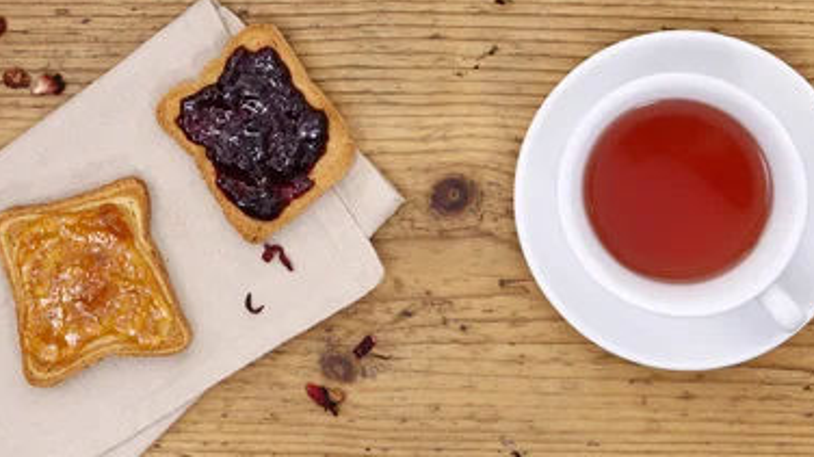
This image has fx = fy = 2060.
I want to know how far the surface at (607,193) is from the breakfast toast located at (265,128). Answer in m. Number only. 0.151
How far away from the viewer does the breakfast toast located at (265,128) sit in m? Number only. 0.896
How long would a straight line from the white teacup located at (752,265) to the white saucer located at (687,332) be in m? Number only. 0.047
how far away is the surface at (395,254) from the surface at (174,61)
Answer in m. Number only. 0.130
